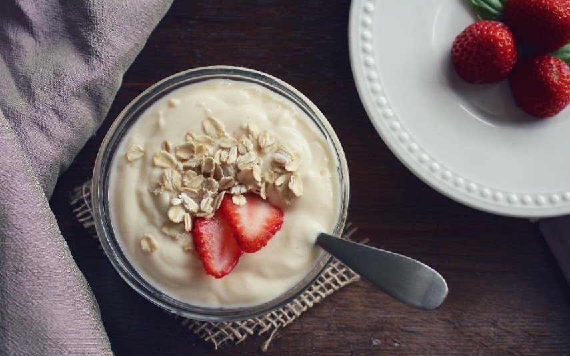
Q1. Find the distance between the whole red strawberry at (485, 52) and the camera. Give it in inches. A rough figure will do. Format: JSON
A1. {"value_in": 17}

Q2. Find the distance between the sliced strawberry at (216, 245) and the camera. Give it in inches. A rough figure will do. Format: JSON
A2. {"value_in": 16}

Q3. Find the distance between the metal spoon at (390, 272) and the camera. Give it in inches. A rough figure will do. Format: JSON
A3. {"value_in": 15}

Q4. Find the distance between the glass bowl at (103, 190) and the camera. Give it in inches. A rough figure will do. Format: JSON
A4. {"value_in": 17}

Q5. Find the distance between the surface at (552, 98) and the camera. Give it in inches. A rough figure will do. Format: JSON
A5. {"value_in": 17}

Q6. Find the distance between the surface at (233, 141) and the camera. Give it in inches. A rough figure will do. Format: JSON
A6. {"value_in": 16}

